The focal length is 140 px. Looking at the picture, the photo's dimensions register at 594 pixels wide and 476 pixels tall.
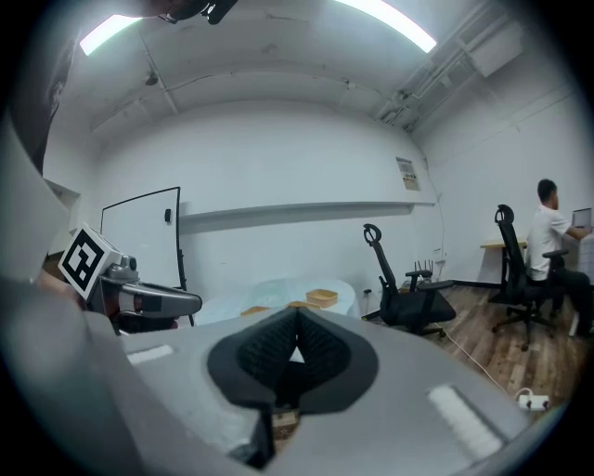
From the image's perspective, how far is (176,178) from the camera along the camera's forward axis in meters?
1.151

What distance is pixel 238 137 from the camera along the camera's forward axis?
1328 millimetres

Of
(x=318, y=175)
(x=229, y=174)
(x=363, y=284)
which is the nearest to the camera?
(x=229, y=174)

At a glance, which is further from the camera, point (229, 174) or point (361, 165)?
point (361, 165)

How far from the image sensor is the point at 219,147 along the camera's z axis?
127.4cm

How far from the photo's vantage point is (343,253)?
157.6 cm

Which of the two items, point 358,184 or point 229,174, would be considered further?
point 358,184

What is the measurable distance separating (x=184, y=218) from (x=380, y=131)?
3.063 metres

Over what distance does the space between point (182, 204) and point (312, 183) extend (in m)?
1.361

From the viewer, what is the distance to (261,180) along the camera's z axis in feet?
4.353

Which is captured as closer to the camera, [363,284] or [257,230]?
[257,230]

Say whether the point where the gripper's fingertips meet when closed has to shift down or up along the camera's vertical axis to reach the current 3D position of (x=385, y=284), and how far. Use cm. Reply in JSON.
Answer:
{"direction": "down", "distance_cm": 33.4}

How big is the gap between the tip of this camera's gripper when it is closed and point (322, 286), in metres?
0.935

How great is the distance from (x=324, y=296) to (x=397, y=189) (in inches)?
73.54

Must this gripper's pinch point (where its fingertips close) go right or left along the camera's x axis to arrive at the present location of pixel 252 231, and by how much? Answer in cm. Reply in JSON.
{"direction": "left", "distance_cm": 46.6}

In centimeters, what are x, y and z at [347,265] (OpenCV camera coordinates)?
(57.0, 32.5, 157.0)

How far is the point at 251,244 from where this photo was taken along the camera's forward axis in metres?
1.391

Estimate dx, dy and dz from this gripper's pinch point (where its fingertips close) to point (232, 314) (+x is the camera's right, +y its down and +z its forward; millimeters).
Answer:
(-335, 345, 525)

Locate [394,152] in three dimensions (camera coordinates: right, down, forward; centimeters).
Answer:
(155.6, -137.0, 180.1)

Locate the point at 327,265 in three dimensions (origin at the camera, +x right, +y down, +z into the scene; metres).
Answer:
(0.316, 0.309, 1.521)

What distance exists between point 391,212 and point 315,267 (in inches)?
54.19

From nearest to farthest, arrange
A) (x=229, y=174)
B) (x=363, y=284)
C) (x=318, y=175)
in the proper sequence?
(x=229, y=174)
(x=318, y=175)
(x=363, y=284)

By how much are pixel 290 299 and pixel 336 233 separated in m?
1.013

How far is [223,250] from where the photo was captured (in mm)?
1329

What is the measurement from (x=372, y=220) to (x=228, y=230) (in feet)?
5.684

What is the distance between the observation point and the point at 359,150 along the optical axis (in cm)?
163.9

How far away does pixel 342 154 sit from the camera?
156.8cm
